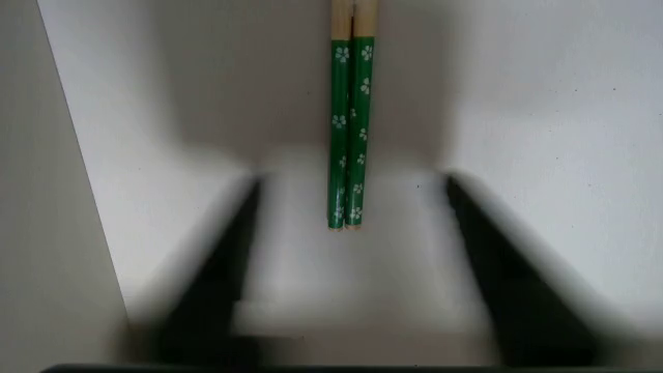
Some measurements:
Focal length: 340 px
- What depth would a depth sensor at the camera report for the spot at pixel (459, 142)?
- 140 millimeters
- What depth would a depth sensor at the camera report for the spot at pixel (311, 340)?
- 192 millimeters
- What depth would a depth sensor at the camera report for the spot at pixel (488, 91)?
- 131 millimeters
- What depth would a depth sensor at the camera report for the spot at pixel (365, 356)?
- 199 millimeters
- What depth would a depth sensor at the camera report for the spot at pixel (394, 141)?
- 139 millimeters
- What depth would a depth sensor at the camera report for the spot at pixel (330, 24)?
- 120 millimeters
